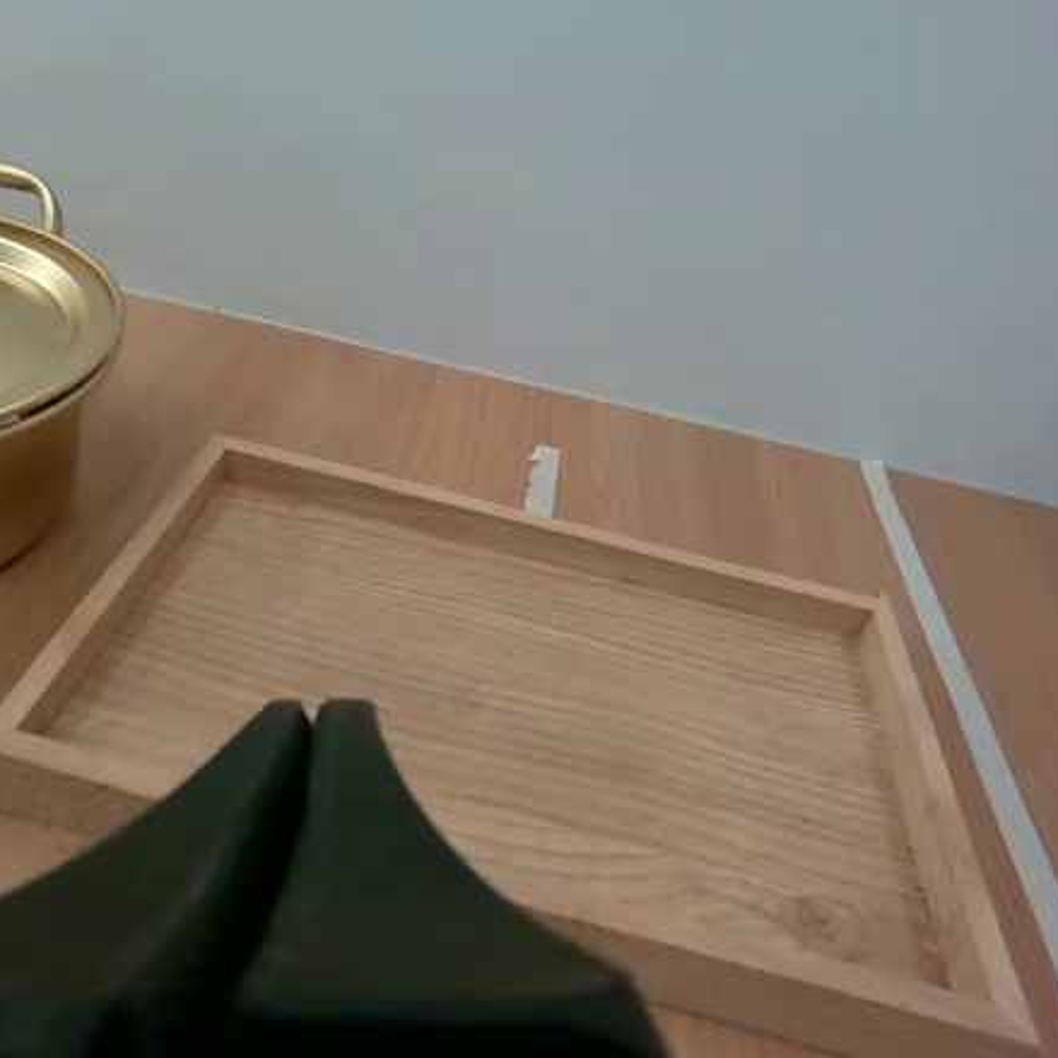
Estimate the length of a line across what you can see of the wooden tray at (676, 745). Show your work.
Physical size ~ 26.0 cm
Opposite edges: (71, 616), (972, 856)
Size in the image = sqrt((972 - 71)**2 + (856 - 616)**2) = 932 px
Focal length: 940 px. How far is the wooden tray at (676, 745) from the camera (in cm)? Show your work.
Depth = focal length * physical size / size in the image = 940 * 26.0 / 932 = 26.2 cm
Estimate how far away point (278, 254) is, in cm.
47.8
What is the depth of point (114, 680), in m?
0.27
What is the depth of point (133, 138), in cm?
45.9
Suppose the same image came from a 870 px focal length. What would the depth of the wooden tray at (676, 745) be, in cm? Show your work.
Depth = focal length * physical size / size in the image = 870 * 26.0 / 932 = 24.3 cm
